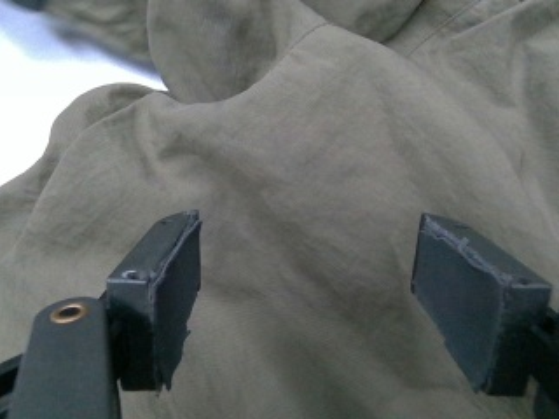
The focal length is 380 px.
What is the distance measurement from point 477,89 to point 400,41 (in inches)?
1.82

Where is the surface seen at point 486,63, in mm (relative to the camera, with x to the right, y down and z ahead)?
(101, -71, 186)

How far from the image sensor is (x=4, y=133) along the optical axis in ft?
0.632

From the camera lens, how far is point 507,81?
7.22 inches

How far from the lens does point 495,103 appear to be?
181 millimetres

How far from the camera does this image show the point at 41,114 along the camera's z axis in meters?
0.199

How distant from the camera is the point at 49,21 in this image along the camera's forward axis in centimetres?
24.1

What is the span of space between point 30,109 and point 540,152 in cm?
25.3

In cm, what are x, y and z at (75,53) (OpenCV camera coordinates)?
(-12.3, -9.4, 22.4)

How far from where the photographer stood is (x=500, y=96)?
182 mm

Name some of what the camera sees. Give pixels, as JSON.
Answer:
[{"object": "cloth", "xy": [320, 157]}]

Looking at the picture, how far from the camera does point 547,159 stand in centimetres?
16.5

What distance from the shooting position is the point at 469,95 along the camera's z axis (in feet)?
0.602
